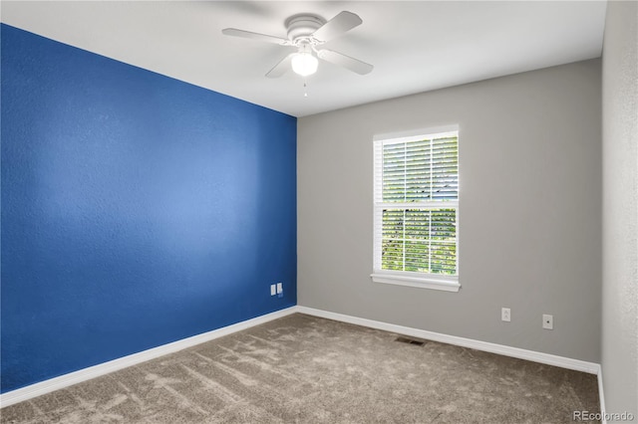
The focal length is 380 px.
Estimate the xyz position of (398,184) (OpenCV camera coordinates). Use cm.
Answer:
(87, -30, 412)

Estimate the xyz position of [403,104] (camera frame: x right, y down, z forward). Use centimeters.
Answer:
(90, -115, 402)

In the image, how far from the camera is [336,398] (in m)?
2.60

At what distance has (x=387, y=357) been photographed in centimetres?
330

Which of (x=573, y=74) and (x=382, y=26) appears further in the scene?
(x=573, y=74)

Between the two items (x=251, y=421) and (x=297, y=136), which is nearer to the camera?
(x=251, y=421)

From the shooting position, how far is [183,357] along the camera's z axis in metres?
3.31

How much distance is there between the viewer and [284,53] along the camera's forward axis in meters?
2.96

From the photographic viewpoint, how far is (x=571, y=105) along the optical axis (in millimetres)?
3084

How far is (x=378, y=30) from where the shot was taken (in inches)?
101

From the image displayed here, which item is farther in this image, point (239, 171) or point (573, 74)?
point (239, 171)

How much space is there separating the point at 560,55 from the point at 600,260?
164cm

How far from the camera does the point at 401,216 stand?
410 cm

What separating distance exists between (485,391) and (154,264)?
2871 mm

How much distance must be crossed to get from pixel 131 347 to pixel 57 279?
855 mm

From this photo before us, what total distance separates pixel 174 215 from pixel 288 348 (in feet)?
5.41

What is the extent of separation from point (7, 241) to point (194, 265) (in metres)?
1.51

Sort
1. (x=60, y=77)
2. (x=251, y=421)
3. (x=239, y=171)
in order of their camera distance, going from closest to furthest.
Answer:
1. (x=251, y=421)
2. (x=60, y=77)
3. (x=239, y=171)

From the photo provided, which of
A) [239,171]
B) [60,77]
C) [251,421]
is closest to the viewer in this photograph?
[251,421]

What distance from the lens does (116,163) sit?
10.1 ft

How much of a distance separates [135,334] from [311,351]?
1.54m

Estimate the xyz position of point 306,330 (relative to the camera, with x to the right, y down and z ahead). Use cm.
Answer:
(-13, 129, 407)

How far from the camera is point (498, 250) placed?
3.44 metres
